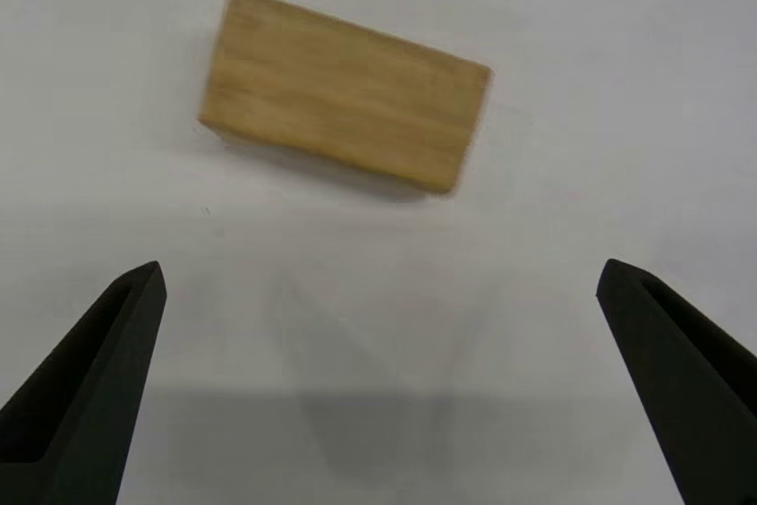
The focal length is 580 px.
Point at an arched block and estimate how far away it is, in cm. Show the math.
Pixel: (344, 91)
Endpoints: (212, 55), (475, 130)
Apparent size = sqrt((475 - 212)**2 + (130 - 55)**2) = 273 px
Actual size ~ 5.9 cm
Depth = focal length * actual size / apparent size = 580 * 5.9 / 273 = 12.5 cm
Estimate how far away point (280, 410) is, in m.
0.169
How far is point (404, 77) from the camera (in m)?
0.125
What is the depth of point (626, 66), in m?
0.158
